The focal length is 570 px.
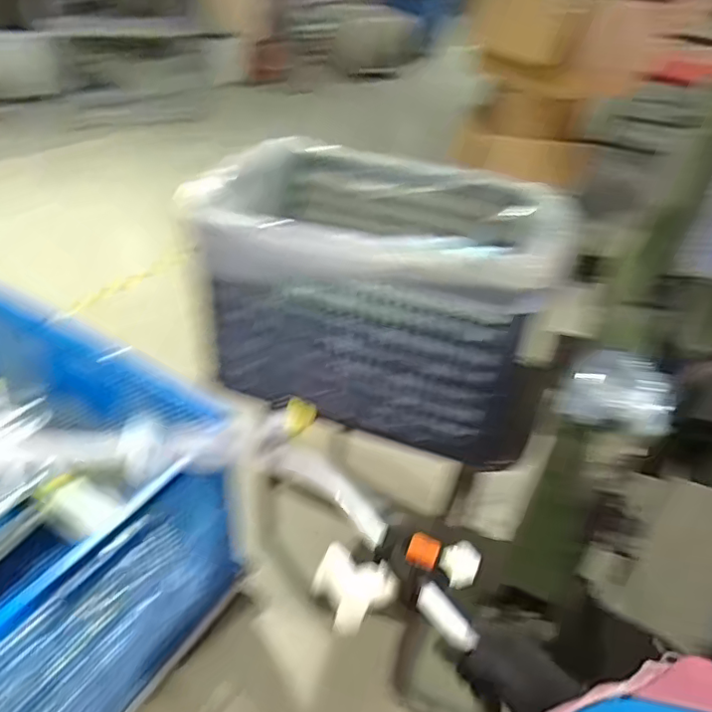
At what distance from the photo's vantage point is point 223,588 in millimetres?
1463

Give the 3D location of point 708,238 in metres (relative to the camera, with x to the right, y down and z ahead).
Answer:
(0.292, -0.098, 0.469)

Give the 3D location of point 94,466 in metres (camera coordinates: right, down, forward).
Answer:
(-0.670, 0.284, 1.458)

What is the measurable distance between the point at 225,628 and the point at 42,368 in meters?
0.845

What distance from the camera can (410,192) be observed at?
1.288 m

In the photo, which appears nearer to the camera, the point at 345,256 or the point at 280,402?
the point at 345,256

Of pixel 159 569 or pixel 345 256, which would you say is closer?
pixel 345 256

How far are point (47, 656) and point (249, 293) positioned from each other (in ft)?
2.536

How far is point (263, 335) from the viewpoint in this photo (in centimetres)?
107.5

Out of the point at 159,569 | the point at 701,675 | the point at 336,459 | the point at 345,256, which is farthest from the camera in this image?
the point at 336,459

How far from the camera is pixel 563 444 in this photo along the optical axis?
1056 millimetres

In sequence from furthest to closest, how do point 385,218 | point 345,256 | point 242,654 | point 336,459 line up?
point 336,459 → point 242,654 → point 385,218 → point 345,256

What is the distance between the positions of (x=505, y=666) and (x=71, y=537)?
4.123ft

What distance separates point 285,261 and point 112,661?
0.888 m

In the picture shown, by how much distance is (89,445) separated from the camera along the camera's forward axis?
146.1 centimetres

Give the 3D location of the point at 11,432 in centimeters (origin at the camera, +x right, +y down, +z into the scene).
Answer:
(-88.6, 19.5, 146.3)

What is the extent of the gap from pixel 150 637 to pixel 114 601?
0.140 meters

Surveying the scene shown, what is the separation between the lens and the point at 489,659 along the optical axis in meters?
0.474

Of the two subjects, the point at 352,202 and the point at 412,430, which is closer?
the point at 412,430

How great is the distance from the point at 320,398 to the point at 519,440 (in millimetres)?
393

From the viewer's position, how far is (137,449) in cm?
146.4

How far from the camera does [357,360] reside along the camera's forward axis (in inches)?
41.06

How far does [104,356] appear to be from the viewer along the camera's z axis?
1335 millimetres
